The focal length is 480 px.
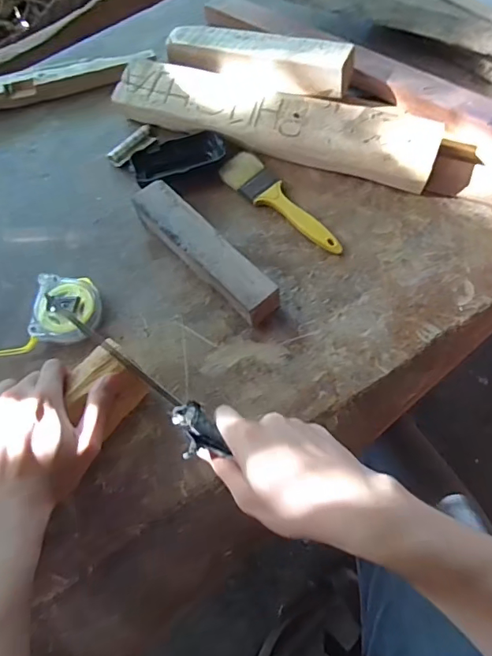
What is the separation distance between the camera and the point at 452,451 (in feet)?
3.566

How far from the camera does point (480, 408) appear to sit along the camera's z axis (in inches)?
44.03

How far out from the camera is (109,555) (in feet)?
1.315

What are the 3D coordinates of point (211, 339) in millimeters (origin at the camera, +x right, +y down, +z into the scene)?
(-35, 12, 486)

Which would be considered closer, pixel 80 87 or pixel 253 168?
pixel 253 168

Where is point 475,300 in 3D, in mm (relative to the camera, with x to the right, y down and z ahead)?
(241, -29, 498)

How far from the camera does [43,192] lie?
0.575 m

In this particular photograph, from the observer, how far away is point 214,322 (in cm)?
49.4

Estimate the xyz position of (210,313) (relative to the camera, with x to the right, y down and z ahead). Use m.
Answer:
(-0.037, -0.015, 0.499)

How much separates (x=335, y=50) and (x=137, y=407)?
0.466 m

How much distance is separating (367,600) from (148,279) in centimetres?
43.1

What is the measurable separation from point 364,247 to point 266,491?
1.026 feet

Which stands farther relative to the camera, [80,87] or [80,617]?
[80,87]

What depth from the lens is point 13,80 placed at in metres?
0.623

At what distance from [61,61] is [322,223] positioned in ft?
1.372

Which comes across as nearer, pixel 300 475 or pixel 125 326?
pixel 300 475

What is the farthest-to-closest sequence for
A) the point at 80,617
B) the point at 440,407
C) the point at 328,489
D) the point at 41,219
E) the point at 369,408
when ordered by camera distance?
the point at 440,407
the point at 41,219
the point at 369,408
the point at 80,617
the point at 328,489

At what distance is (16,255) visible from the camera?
1.761ft

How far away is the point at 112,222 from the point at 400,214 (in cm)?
33.4

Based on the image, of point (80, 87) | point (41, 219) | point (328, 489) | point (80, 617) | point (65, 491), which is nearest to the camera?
point (328, 489)

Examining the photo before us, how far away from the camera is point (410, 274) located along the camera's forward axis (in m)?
0.513

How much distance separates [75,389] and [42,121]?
0.408 meters

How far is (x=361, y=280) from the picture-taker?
20.18 inches
